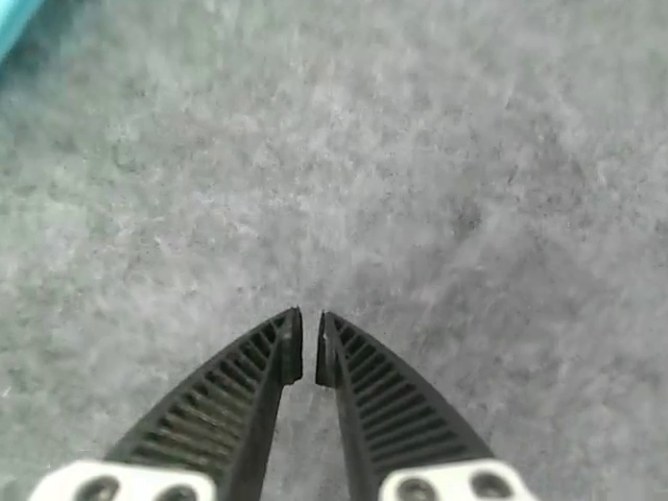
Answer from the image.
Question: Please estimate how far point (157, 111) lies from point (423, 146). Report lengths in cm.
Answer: ~8.9 cm

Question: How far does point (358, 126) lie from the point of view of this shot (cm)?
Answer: It's roughly 16.2 cm from the lens.

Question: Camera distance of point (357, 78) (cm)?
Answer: It's roughly 16.6 cm from the lens.

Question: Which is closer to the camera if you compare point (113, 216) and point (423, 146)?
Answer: The closer one is point (113, 216).

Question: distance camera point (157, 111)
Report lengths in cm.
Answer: Somewhere near 15.2 cm.

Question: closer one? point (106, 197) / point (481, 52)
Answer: Point (106, 197), I think.

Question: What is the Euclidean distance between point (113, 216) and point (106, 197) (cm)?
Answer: ~0.6 cm

